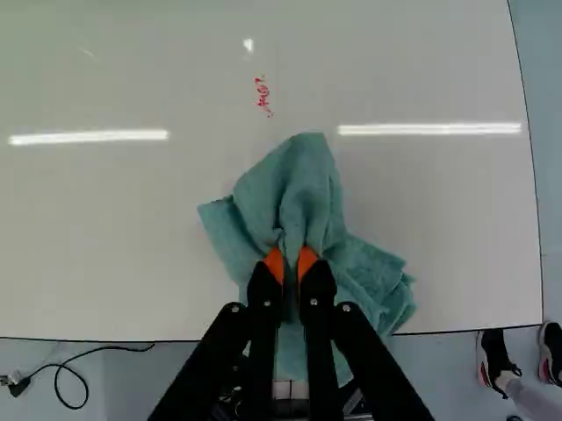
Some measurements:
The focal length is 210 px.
Question: At what distance from the camera does point 428,116 appear? Tell me briefly.
Answer: Seen from the camera, point 428,116 lies at a depth of 21.3 centimetres.

Question: Locate the white table and estimate the distance from the camera (centimeters).
Answer: 439,210, 20.9 centimetres

